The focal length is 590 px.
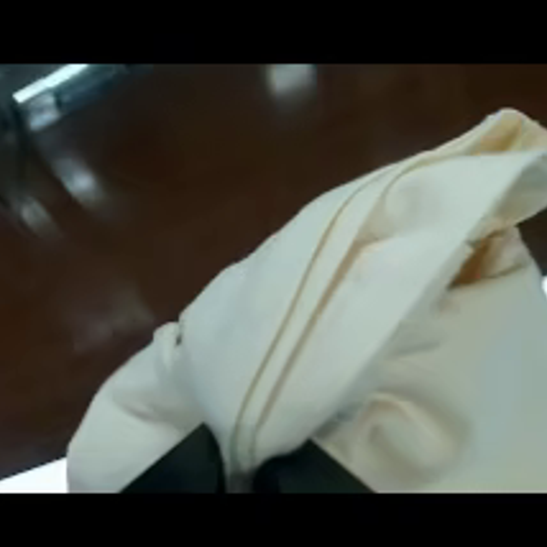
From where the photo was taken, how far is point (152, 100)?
0.875m

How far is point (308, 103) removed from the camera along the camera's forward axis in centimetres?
74.5

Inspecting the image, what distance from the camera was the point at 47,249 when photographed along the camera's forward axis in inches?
29.06

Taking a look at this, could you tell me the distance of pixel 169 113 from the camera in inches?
32.96

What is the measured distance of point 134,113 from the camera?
869mm

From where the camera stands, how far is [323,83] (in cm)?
76.1

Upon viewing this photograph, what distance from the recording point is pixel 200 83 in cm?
86.0

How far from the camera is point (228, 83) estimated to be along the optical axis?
83.4cm

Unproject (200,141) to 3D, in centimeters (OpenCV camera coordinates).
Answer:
(-9.5, -17.1, 77.2)

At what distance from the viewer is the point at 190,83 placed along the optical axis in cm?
86.9

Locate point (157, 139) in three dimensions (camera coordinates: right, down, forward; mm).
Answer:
(-160, -184, 809)

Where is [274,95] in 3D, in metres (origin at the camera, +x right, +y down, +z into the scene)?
(0.001, -0.230, 0.779)
